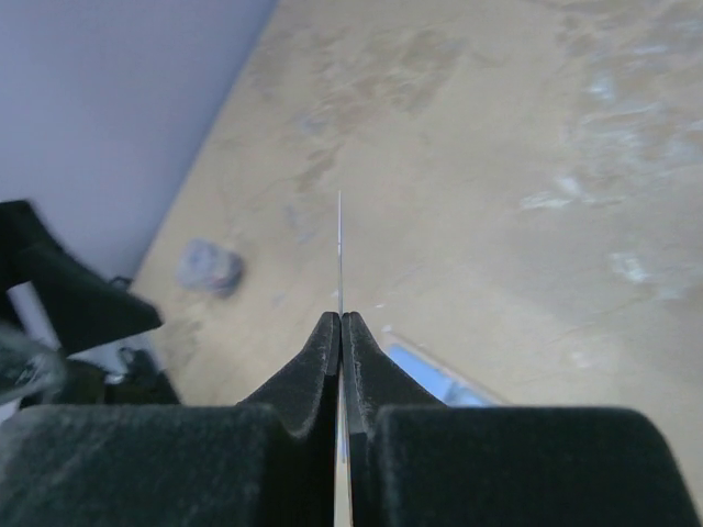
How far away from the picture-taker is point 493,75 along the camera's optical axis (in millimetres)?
398

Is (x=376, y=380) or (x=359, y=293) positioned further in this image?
(x=359, y=293)

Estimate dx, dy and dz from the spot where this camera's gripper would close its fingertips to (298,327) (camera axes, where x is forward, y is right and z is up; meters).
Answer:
(0.315, -0.049, -0.045)

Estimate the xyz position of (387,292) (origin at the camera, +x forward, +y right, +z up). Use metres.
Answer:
(0.405, 0.030, -0.025)

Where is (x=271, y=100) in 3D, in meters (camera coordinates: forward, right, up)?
(0.629, -0.105, 0.214)

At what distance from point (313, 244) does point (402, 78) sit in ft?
0.610

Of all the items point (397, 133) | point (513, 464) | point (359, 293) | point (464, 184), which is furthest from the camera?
point (397, 133)

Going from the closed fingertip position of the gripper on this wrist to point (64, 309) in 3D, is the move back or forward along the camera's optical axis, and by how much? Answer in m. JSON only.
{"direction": "forward", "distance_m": 0.130}

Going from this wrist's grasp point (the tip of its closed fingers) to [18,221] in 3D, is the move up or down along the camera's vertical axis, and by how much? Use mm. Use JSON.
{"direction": "up", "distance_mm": 43}

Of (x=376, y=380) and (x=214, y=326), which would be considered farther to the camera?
(x=214, y=326)

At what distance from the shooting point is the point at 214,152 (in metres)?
0.693

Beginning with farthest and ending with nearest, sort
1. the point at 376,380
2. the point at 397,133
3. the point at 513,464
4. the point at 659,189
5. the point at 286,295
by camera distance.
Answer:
the point at 286,295
the point at 397,133
the point at 659,189
the point at 376,380
the point at 513,464

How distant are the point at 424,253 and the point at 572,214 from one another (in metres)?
0.116

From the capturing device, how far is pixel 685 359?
255mm

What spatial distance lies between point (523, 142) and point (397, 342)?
18.1 centimetres

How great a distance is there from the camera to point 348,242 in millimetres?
454

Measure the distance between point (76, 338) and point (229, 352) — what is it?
10.01 inches

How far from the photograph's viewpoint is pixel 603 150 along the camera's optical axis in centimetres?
31.8

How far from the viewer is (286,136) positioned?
58.0 cm

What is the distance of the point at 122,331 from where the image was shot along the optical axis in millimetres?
275

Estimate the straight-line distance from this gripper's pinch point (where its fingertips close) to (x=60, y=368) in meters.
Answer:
0.137

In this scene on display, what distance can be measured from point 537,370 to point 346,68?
15.35 inches

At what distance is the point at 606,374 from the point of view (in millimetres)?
277

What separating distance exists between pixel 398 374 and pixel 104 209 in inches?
29.60

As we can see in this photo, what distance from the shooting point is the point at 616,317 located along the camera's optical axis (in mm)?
283

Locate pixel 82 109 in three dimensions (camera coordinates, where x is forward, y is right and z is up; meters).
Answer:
(0.654, -0.372, 0.213)
